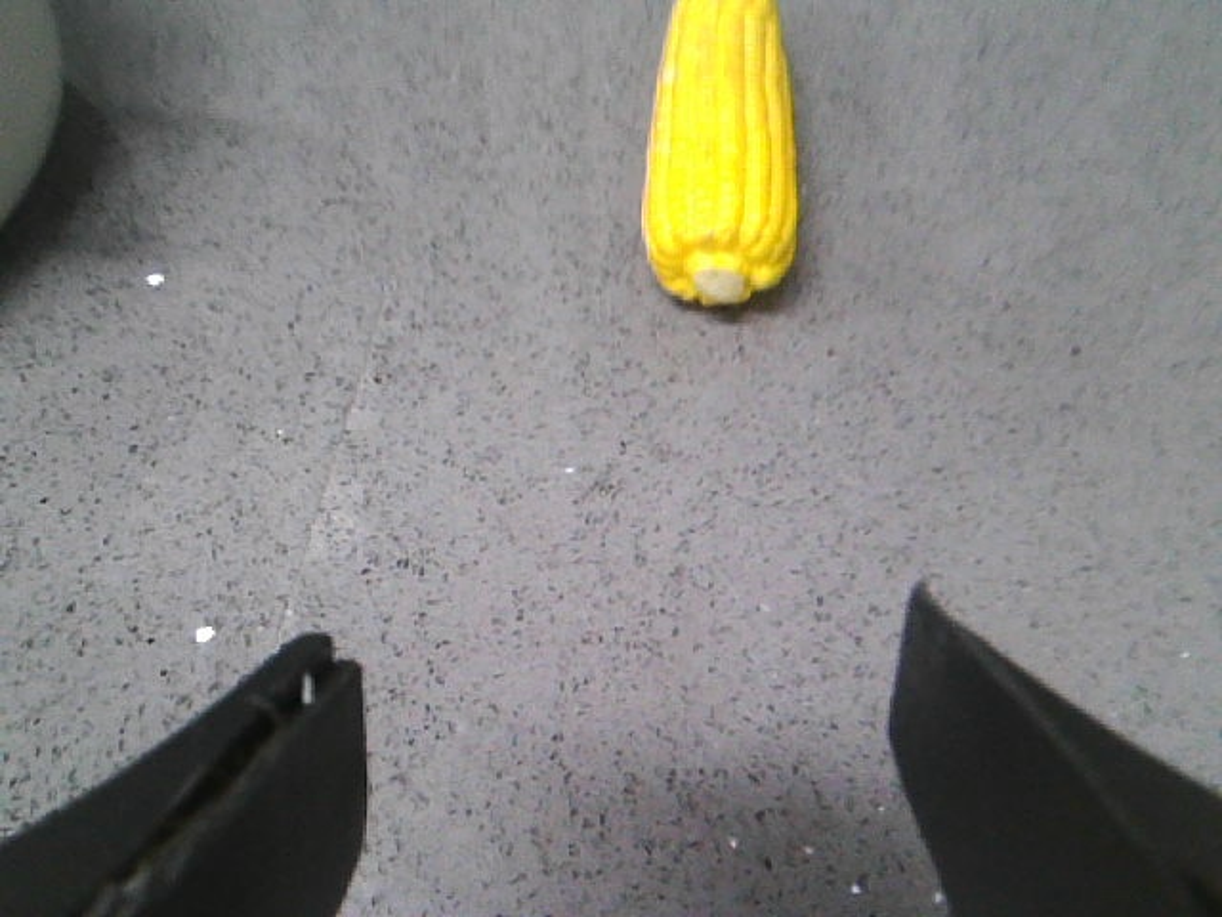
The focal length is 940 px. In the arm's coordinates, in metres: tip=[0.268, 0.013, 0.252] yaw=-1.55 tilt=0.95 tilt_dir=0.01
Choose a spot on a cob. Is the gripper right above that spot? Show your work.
Cob: pixel (720, 144)
Where the gripper would land: (627, 887)
Error right in the picture ~ 0.037 m
Error up in the picture ~ 0.214 m
Picture right, in the arm's axes = (cos(yaw), sin(yaw)) = (cos(-1.55), sin(-1.55)) = (0.021, -1.000)
Picture up, in the arm's axes = (-sin(yaw), cos(yaw)) = (1.000, 0.021)
Move = error right * picture right + error up * picture up = 0.037 * (0.021, -1.000) + 0.214 * (1.000, 0.021) = (0.215, -0.033) m
Goal = tip + move = (0.268, 0.013) + (0.215, -0.033) = (0.483, -0.020) m
Distance to move = sqrt(0.215**2 + (-0.033)**2) = 0.218 m
Lined up (within 0.02 m)? 0.218 >= 0.02, so no
